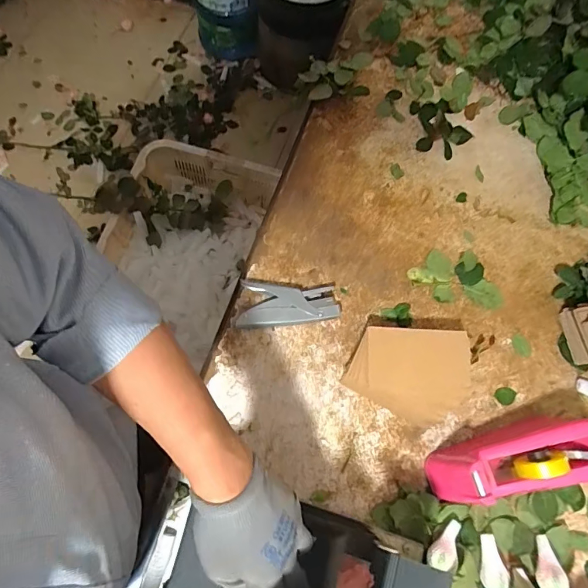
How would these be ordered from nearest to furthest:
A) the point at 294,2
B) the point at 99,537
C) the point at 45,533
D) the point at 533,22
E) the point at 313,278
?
the point at 45,533 → the point at 99,537 → the point at 313,278 → the point at 533,22 → the point at 294,2

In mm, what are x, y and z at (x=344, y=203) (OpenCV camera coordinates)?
(84, -150, 715)

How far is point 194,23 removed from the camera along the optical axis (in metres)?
1.584

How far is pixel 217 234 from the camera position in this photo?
127.6 centimetres

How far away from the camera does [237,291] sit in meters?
0.647

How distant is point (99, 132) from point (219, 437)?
1505mm

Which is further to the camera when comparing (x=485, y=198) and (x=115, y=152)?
(x=115, y=152)

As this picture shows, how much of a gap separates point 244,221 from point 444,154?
2.285 feet

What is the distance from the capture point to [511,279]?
69.2 cm

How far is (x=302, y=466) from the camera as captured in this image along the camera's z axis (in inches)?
22.93

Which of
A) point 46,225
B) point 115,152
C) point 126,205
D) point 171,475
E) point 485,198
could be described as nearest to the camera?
point 46,225

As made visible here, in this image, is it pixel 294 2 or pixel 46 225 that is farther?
pixel 294 2

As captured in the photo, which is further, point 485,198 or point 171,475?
point 485,198

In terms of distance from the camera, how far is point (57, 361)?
1.107 ft

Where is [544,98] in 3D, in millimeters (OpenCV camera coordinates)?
(458, -358, 794)

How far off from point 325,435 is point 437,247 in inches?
13.69

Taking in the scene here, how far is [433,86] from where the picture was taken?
798mm

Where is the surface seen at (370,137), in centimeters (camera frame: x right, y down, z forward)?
(13.3, -27.1, 75.0)

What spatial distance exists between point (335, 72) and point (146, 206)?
0.627 m

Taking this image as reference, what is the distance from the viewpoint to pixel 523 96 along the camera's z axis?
801mm

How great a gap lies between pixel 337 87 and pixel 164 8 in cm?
122.3

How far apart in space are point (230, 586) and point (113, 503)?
0.126m

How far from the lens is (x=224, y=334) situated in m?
0.626
